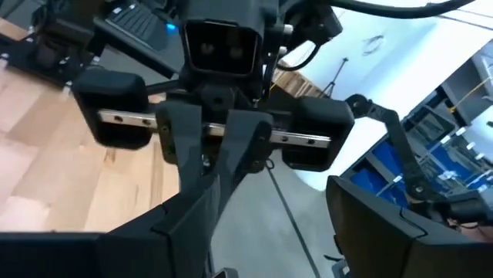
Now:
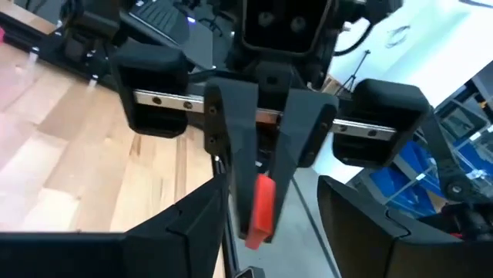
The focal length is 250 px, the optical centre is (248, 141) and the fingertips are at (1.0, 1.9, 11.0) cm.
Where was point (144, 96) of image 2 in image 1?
[106, 115]
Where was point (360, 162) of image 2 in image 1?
[303, 166]
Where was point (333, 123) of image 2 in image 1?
[275, 135]
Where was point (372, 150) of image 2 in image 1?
[314, 156]
